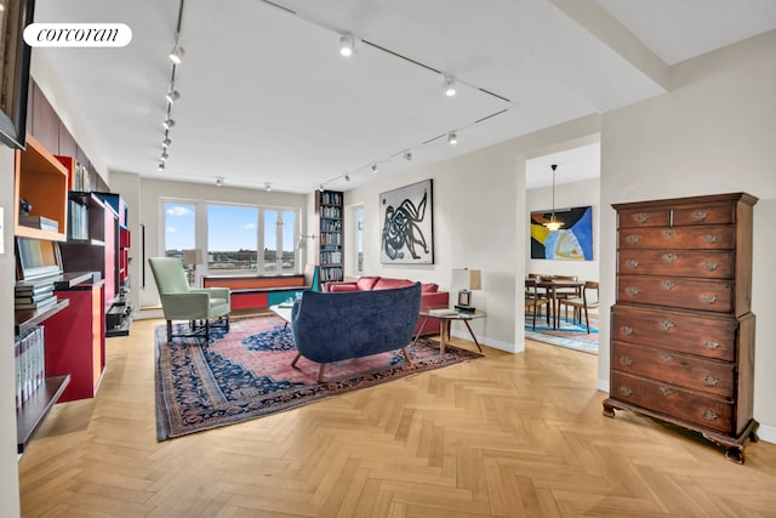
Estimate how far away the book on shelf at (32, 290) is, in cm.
148.7
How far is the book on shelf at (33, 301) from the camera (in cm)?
148.8
